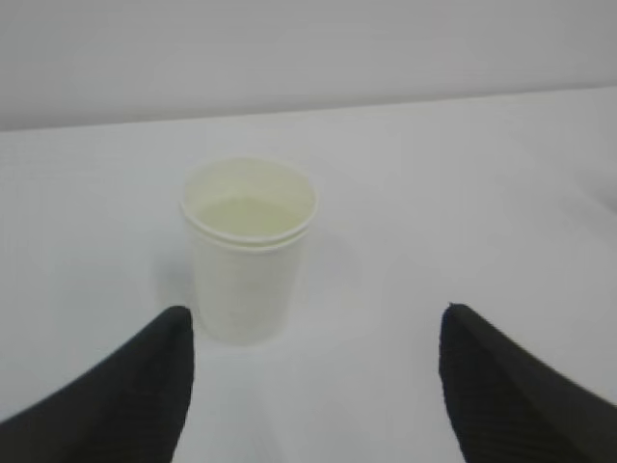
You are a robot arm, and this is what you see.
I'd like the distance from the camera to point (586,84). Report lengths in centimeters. 70.8 cm.
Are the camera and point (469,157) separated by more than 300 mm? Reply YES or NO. YES.
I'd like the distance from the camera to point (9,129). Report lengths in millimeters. 456 mm.
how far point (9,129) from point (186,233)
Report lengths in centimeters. 24.9 cm.
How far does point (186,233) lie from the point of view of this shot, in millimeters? 337 mm.
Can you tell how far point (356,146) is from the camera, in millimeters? 476 mm.
